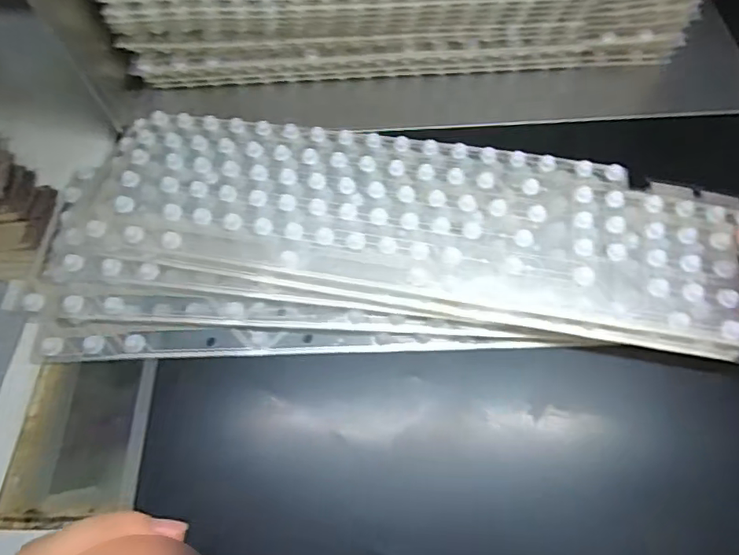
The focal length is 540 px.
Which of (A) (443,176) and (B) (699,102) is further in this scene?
(B) (699,102)

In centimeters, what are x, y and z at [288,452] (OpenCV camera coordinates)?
(-4.2, 9.1, 29.1)

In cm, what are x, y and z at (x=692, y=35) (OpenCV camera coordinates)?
(27.0, -20.2, 42.7)

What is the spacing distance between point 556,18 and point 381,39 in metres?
0.12

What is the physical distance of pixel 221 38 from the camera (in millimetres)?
378

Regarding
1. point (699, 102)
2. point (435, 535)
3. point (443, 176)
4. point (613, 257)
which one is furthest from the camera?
point (699, 102)

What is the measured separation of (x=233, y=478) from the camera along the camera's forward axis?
0.939ft

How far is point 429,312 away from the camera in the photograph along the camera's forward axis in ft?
1.01

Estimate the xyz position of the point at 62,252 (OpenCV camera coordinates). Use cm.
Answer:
(-18.7, -1.6, 34.0)

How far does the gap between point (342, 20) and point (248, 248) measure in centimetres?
17.3

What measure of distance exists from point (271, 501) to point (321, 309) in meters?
0.10

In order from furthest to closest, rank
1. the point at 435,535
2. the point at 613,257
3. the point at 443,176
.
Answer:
the point at 443,176 > the point at 613,257 > the point at 435,535

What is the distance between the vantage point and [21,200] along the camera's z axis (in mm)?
359

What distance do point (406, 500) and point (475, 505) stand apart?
0.04m

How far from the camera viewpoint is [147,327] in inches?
12.90

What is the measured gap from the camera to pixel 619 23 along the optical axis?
14.74 inches

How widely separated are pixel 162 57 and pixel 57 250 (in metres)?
0.16

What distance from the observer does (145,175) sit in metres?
0.35

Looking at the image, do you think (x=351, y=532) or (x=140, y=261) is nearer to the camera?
(x=351, y=532)

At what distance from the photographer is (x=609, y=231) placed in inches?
12.46

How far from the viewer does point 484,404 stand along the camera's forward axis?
0.30m

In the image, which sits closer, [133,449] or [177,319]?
[133,449]

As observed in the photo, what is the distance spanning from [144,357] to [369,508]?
5.96 inches
